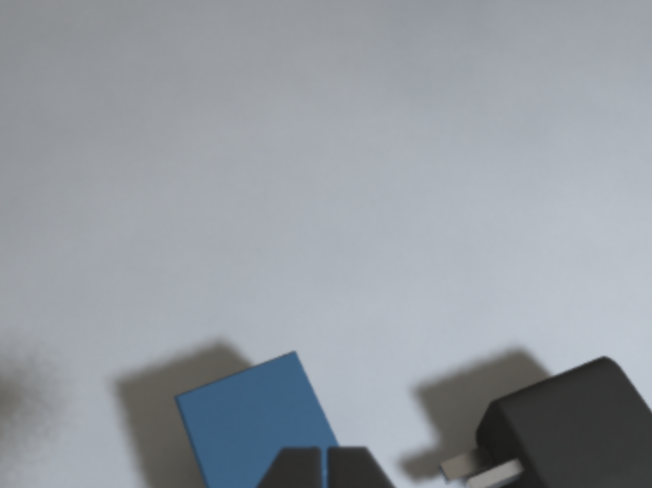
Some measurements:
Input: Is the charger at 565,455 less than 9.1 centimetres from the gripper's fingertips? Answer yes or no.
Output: No
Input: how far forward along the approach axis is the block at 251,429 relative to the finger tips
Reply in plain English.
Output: The fingertips would come level with the block at 251,429 after a forward move of 8.7 centimetres.
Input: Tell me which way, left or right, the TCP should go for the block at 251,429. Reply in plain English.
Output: Aligning the TCP with the block at 251,429 requires a shift to the left.
